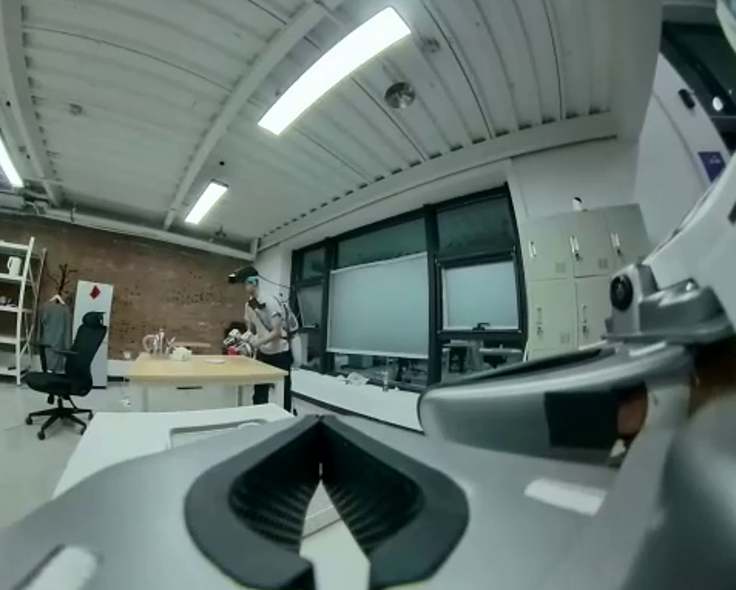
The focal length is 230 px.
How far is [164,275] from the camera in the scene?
262.3 centimetres

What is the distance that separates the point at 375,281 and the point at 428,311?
0.700 metres

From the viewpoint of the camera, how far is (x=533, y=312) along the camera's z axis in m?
1.220

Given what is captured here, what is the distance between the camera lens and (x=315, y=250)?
11.061 ft

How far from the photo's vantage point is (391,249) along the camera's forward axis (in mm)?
2654

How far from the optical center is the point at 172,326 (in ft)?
8.706

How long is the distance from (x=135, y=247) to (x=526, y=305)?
4600mm

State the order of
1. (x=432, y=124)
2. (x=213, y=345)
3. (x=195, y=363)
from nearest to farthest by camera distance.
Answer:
1. (x=195, y=363)
2. (x=432, y=124)
3. (x=213, y=345)

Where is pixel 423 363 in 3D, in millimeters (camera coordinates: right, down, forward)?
(560, 672, 2263)

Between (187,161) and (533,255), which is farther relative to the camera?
(187,161)

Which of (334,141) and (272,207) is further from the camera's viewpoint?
(272,207)

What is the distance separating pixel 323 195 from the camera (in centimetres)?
253.5

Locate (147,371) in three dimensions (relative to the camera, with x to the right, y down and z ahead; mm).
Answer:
(-1065, 373, 793)

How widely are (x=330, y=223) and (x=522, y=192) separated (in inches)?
78.14

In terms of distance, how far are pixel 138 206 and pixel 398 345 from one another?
3779mm

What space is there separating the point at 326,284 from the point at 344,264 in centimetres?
36.1

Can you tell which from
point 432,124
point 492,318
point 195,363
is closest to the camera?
point 195,363

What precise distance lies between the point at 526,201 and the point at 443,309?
3.766 feet

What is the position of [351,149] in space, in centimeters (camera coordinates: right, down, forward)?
(-11.1, -127.4, 186.4)

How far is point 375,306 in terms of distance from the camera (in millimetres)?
2637

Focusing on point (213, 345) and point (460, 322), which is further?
point (213, 345)

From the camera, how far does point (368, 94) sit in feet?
4.376

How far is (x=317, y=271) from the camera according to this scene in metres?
3.312
